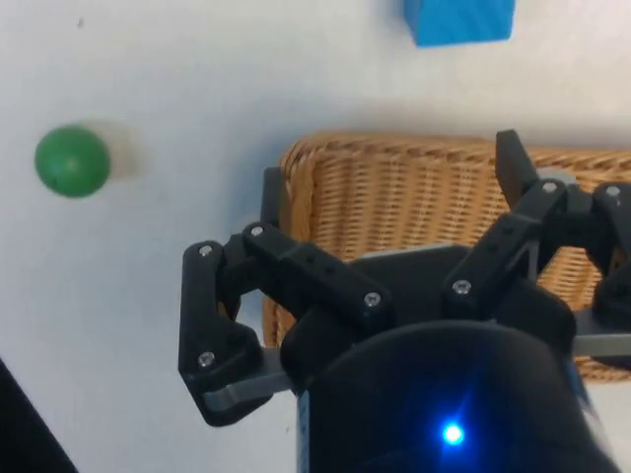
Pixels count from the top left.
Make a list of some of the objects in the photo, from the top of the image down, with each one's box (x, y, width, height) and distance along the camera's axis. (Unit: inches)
green ball: [35, 126, 75, 71], 14.3 in
wicker basket: [264, 133, 367, 249], 16.2 in

